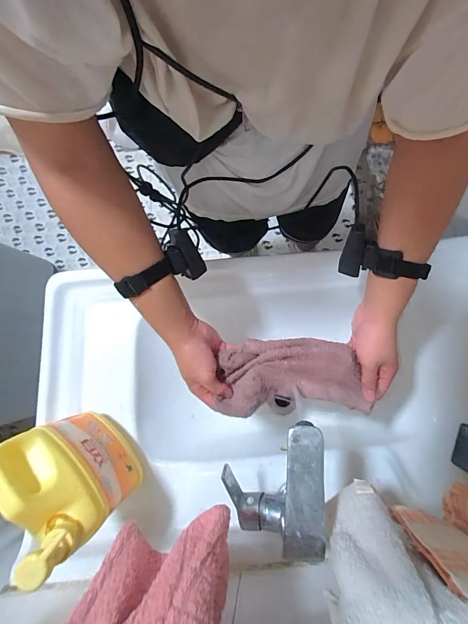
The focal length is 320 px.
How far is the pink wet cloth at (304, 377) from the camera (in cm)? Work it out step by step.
Edge pixels: (214, 407), (369, 401)
Physical size ≈ 22.7 cm
Size in the image = √((369 - 214)² + (407 - 401)²) = 155 px
Depth = focal length × physical size / size in the image = 320 × 22.7 / 155 = 46.9 cm
